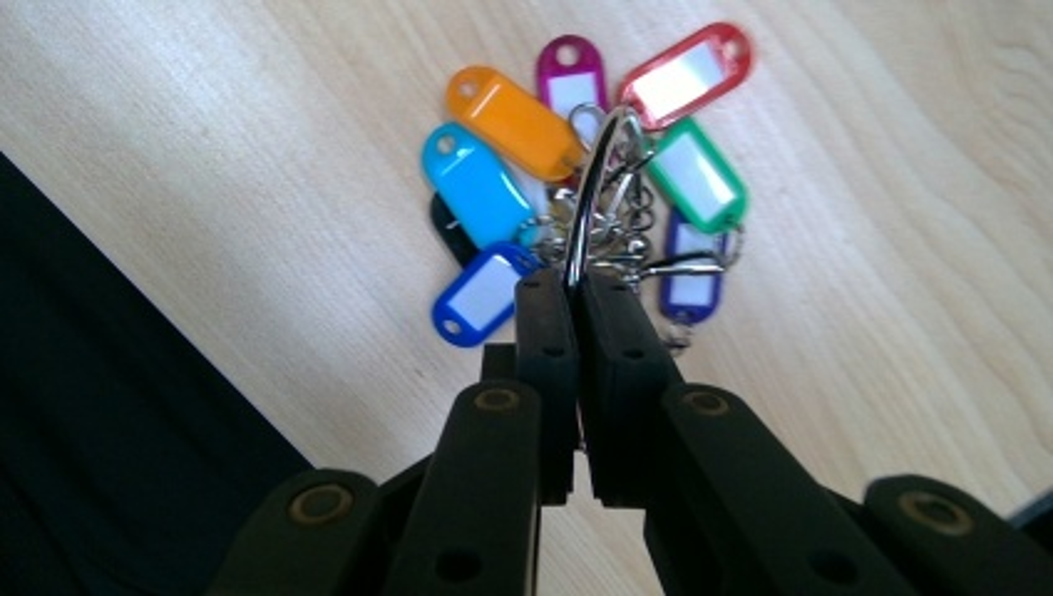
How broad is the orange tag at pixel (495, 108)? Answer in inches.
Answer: 0.8
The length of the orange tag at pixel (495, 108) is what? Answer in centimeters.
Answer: 4.8
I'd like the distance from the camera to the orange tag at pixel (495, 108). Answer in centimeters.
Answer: 16.9
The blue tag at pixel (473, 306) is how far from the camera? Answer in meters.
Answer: 0.181
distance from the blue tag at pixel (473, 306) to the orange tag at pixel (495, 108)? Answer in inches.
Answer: 2.5
